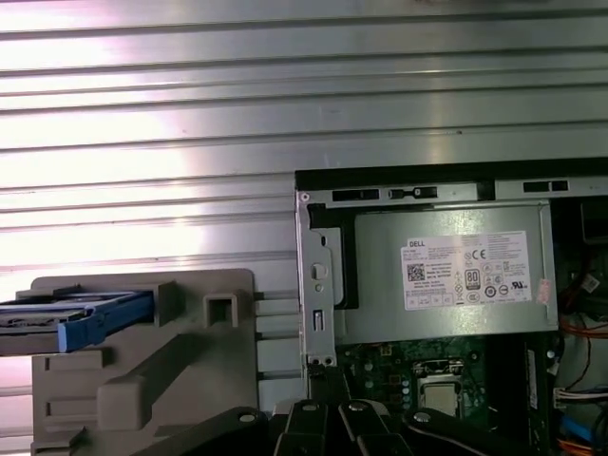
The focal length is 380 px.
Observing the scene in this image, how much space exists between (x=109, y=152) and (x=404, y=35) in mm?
327

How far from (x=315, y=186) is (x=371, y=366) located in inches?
8.42

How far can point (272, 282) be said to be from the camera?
1.240ft

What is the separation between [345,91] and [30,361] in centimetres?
41.7

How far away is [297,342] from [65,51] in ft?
1.248

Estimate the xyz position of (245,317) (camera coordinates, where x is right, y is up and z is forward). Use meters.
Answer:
(-0.058, -0.084, 0.370)

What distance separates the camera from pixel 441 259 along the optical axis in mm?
223

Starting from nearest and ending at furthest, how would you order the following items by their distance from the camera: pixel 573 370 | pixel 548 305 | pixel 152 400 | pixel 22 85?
pixel 548 305 → pixel 152 400 → pixel 573 370 → pixel 22 85

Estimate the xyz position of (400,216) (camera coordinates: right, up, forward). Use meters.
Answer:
(0.057, 0.010, 0.222)

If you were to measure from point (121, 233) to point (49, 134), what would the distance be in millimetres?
125

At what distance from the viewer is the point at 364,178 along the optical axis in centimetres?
21.3

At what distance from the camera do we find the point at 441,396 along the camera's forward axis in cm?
35.2

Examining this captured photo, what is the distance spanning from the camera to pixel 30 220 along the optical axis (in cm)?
37.6

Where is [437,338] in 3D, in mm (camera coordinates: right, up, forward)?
(79, -63, 222)

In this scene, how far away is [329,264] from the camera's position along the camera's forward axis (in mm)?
207

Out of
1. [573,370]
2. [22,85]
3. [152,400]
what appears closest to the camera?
[152,400]

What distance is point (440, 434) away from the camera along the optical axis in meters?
0.100

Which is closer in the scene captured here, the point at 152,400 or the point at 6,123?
the point at 152,400

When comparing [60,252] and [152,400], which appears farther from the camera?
[60,252]

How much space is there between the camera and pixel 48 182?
377 mm

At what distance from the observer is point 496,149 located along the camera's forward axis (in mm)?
389

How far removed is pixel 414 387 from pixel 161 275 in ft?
0.877

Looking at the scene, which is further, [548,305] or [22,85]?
[22,85]
